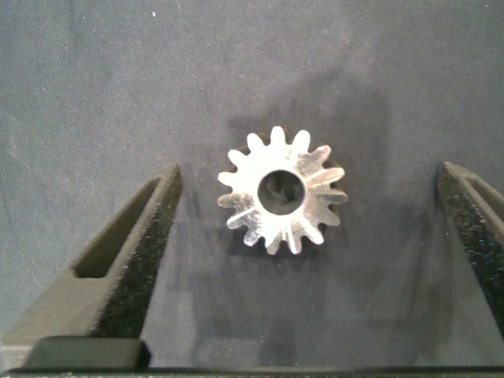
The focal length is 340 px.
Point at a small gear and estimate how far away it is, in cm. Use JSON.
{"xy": [281, 197], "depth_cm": 12.3}
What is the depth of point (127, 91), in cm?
13.4
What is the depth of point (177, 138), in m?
0.136
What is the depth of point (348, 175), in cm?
13.3
